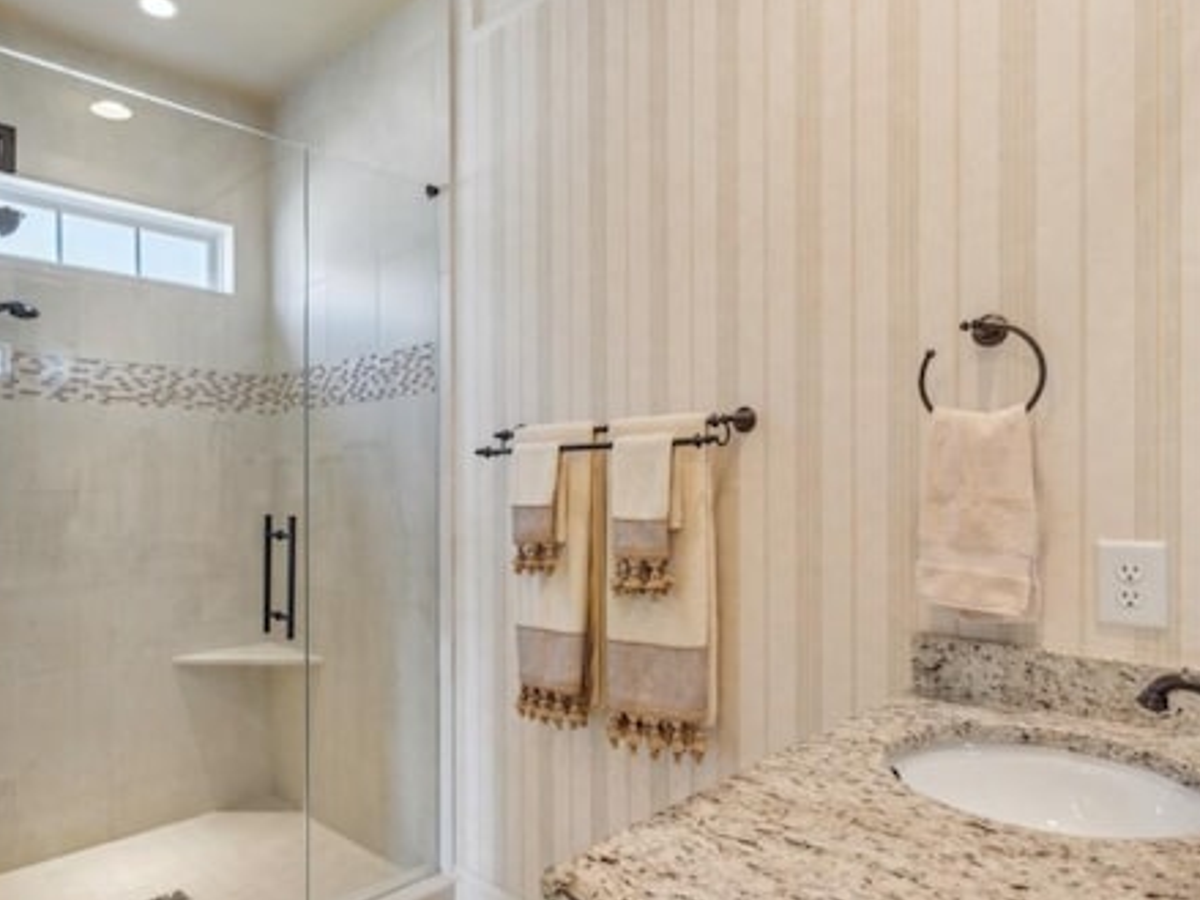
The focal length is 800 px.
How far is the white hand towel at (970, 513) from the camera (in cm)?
129.5
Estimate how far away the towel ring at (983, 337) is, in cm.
131.9
